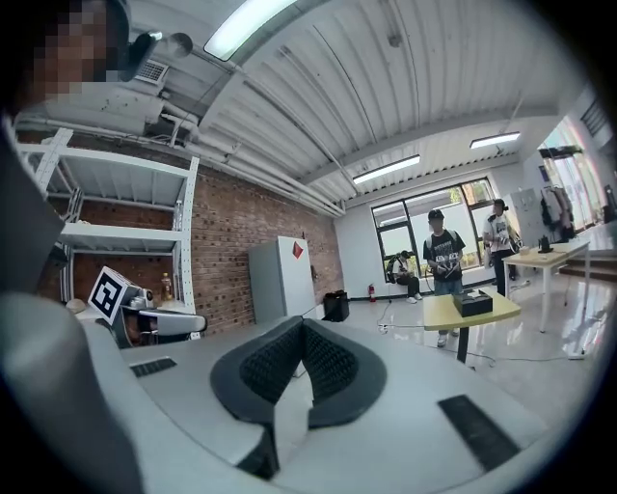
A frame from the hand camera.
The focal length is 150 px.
Operator: I want to know how far pixel x=405, y=151 is from the camera.
(A) 2.05 m (B) 4.11 m
Robot: A
Operator: Which has the larger distance to the camera, pixel x=332, y=256 or pixel x=173, y=216?
(A) pixel x=332, y=256 (B) pixel x=173, y=216
Robot: A
Operator: Does pixel x=389, y=304 lie beyond 7.1 m of the camera?
(A) Yes (B) No
Robot: B
Operator: What distance is pixel x=203, y=286 from the camera at?
(A) 10.95 m (B) 1.24 m (C) 5.30 m (D) 2.57 m
Robot: B
Operator: Quick one: pixel x=358, y=227 or pixel x=262, y=130, which is farther out from the camera?
(A) pixel x=262, y=130 (B) pixel x=358, y=227
Robot: B
Operator: how far pixel x=389, y=304 from pixel x=262, y=130
(A) 6.17 m (B) 2.49 m (C) 3.92 m
Robot: C
